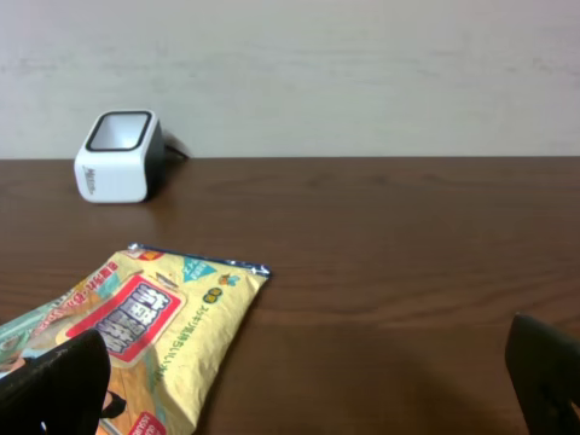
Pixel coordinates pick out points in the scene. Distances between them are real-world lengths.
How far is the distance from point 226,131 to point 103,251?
0.879 feet

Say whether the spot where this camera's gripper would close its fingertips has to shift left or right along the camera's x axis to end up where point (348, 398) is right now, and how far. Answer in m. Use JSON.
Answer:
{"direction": "right", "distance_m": 0.038}

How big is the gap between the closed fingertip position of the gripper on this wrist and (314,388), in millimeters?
192

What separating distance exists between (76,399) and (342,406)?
0.682 ft

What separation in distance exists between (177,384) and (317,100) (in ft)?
1.447

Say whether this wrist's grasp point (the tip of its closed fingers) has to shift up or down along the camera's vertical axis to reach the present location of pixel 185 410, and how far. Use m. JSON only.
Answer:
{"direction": "down", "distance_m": 0.079}

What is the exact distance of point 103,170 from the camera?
474mm

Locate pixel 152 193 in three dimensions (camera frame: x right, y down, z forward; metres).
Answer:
(-0.180, -0.031, 0.517)

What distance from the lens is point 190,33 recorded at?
52.9 cm

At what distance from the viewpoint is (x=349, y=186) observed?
20.55 inches

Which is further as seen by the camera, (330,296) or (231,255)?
(231,255)

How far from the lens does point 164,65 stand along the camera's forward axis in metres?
0.552

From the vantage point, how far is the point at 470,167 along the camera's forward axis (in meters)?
0.564

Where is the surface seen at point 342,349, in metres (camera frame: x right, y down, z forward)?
(0.040, 0.100, 0.295)

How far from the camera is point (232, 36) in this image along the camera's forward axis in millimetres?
529

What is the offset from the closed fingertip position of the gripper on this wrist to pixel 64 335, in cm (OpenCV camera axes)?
(-13.4, 3.5, 13.7)

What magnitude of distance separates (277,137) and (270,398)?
16.35 inches

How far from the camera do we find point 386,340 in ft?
0.988

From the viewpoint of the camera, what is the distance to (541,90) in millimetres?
549

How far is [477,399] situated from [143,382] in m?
0.212

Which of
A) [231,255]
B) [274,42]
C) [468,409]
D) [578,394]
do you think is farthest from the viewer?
[274,42]

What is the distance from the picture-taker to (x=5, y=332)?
0.274 metres

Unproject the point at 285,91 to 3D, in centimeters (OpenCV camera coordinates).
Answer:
(-0.6, -18.2, 56.4)

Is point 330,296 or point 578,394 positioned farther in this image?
point 330,296

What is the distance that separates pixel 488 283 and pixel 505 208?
155 mm

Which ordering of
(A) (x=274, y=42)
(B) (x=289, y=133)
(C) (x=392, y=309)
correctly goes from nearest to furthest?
(C) (x=392, y=309) < (A) (x=274, y=42) < (B) (x=289, y=133)
